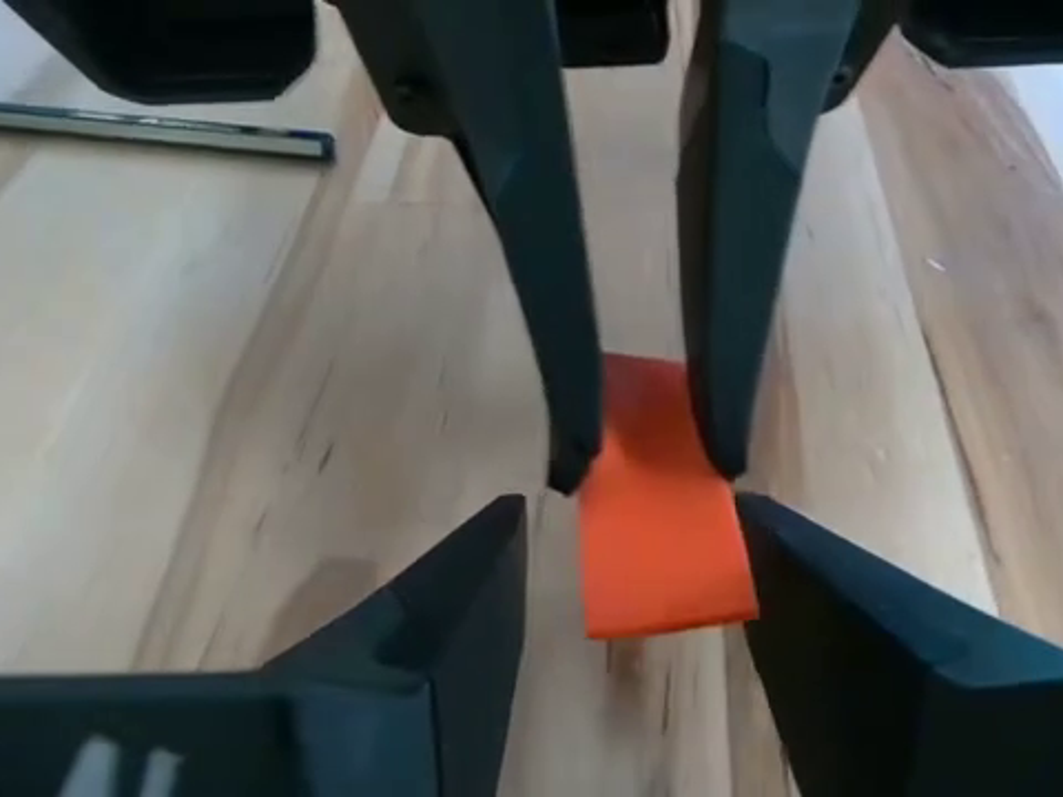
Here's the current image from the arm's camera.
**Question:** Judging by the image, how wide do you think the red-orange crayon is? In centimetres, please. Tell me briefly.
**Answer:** About 1.9 cm.

